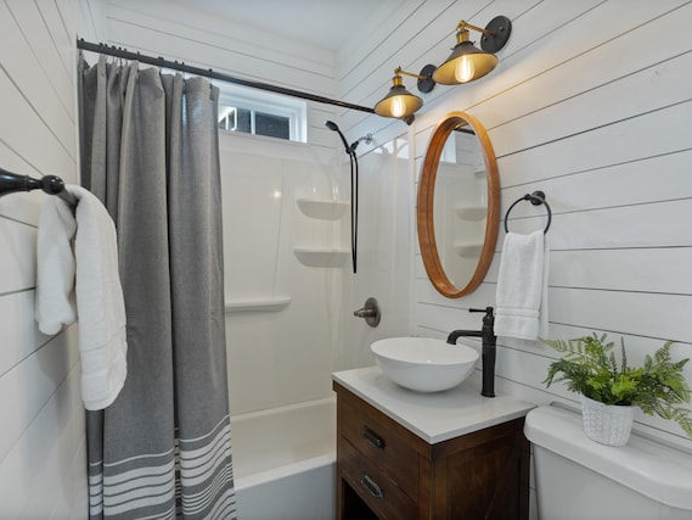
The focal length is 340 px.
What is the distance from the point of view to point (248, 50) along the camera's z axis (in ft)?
6.73

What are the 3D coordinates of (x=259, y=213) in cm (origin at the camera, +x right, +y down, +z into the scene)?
(-54, -29, 208)

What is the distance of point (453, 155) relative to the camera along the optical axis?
147 cm

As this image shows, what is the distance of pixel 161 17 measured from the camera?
5.96ft

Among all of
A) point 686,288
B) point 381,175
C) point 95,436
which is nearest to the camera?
point 686,288

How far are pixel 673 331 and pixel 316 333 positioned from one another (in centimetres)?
176

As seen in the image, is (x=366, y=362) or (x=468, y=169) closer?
(x=468, y=169)

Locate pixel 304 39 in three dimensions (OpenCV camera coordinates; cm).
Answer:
(-27, -143, 217)

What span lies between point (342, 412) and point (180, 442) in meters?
0.62

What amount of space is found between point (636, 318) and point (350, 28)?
6.80ft

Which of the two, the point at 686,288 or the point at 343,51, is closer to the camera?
the point at 686,288

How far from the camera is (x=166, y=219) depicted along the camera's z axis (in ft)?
3.99

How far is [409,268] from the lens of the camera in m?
1.70

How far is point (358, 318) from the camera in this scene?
2159 millimetres

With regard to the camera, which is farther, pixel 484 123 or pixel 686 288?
pixel 484 123

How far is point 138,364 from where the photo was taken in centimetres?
117

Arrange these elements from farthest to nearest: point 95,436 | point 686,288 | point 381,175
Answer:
point 381,175, point 95,436, point 686,288

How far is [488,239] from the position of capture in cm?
127

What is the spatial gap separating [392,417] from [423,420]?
11cm

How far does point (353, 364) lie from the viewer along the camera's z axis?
220 cm

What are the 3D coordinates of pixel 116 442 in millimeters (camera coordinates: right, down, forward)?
(-791, 627, 1117)

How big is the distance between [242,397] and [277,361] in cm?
30

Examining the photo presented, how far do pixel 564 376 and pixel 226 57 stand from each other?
89.3 inches
